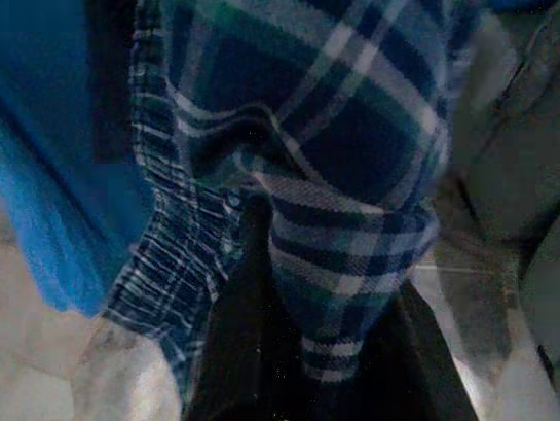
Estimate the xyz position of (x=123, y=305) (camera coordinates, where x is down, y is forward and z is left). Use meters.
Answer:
(0.033, 0.145, 0.055)

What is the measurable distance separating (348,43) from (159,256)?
0.345ft

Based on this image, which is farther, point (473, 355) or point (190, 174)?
point (473, 355)

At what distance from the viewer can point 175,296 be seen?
0.141 meters

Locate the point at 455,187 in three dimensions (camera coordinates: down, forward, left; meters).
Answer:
(-0.054, 0.997, -0.418)

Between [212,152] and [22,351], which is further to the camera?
[22,351]

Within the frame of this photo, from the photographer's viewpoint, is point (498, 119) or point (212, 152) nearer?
point (212, 152)

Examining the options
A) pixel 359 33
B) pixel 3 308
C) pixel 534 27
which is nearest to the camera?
pixel 359 33

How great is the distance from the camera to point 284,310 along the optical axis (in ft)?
0.204

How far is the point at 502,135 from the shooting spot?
76.5 centimetres

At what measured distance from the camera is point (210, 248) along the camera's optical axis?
5.02 inches

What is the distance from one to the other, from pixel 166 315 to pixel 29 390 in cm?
77.4

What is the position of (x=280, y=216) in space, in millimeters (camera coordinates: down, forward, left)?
(1, 60, 0)

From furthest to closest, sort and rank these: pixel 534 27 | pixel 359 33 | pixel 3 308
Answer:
1. pixel 3 308
2. pixel 534 27
3. pixel 359 33

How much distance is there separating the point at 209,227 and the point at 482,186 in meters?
0.851

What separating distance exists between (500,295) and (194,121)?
90.7 cm

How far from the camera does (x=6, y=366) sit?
0.760 metres

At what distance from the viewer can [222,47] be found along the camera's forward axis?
0.193 ft

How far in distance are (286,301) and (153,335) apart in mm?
107

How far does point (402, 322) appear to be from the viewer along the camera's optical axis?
6.3 cm

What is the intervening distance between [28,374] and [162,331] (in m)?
0.777

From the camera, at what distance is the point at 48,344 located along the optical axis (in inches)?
30.75

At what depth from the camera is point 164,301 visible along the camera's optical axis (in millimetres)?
143
